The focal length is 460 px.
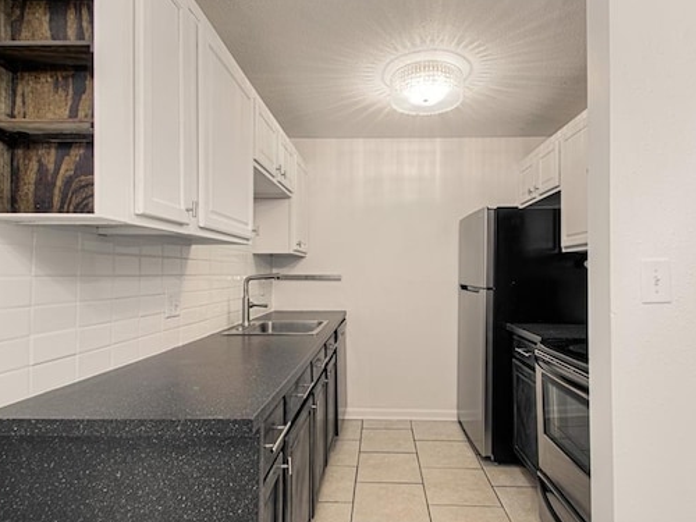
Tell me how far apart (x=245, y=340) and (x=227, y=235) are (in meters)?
0.64

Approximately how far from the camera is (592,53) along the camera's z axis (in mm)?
1451

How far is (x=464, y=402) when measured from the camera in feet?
11.3

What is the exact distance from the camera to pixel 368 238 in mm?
3922

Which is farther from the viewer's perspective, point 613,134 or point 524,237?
point 524,237

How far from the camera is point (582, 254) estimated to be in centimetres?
289

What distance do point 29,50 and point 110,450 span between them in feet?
3.22

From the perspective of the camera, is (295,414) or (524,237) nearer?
(295,414)

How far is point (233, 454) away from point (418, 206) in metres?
3.05

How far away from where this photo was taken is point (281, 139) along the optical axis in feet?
9.49

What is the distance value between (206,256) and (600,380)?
2.02 meters

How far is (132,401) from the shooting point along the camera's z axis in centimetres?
126

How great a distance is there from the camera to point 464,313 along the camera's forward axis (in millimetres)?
3494

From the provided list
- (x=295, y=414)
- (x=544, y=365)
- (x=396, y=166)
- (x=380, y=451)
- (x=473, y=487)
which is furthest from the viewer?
(x=396, y=166)

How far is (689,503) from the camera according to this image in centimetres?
129

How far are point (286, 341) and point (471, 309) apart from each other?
157 cm

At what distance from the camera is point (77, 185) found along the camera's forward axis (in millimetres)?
1226

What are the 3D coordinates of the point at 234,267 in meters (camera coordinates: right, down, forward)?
(-0.74, 0.05, 3.07)

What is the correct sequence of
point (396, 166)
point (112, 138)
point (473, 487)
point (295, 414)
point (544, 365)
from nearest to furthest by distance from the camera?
point (112, 138) → point (295, 414) → point (544, 365) → point (473, 487) → point (396, 166)

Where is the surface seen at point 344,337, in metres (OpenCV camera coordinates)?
(-0.02, 0.62, 3.70)

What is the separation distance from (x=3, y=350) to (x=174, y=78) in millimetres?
891

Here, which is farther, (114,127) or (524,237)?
(524,237)

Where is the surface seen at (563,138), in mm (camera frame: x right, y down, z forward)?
(1289, -733, 2650)
